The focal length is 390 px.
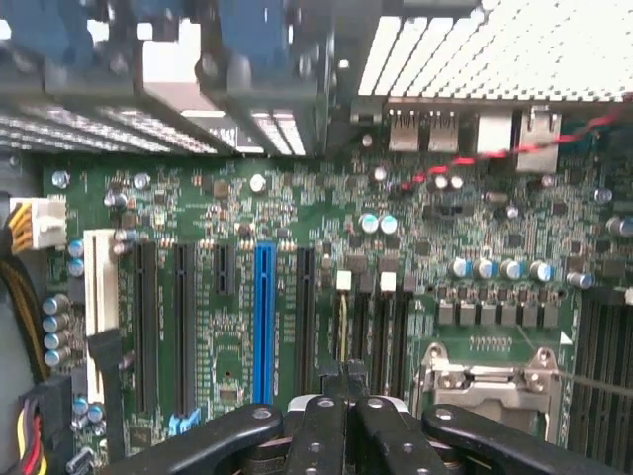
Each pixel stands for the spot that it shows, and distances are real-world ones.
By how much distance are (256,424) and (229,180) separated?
0.132 metres

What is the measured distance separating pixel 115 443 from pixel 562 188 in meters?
0.264

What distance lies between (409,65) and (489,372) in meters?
0.155

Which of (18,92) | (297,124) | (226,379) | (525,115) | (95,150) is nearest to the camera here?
(18,92)

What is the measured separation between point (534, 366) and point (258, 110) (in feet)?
0.619

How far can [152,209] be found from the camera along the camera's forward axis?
0.646 ft

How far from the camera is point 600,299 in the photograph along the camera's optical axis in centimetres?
18.1

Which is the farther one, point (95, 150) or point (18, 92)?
point (95, 150)

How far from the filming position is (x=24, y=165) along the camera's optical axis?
0.629 ft

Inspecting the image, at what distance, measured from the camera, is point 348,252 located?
19.7 cm

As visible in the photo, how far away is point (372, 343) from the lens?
199 mm

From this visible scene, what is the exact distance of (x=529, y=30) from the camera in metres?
0.091

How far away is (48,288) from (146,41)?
0.557ft

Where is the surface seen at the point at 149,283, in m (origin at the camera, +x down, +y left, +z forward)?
(0.021, 0.083, 0.195)

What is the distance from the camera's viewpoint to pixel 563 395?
20.0 centimetres

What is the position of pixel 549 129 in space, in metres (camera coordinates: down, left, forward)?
(-0.047, -0.097, 0.161)

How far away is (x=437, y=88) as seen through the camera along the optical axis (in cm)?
14.2

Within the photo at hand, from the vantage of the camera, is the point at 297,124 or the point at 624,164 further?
the point at 624,164

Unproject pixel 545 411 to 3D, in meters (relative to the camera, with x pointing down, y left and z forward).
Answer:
(0.086, -0.118, 0.197)

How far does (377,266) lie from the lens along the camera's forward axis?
0.195 m

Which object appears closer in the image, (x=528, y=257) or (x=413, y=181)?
(x=413, y=181)

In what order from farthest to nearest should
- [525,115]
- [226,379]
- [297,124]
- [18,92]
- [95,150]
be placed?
1. [226,379]
2. [95,150]
3. [525,115]
4. [297,124]
5. [18,92]

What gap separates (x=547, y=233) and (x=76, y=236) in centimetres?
23.9
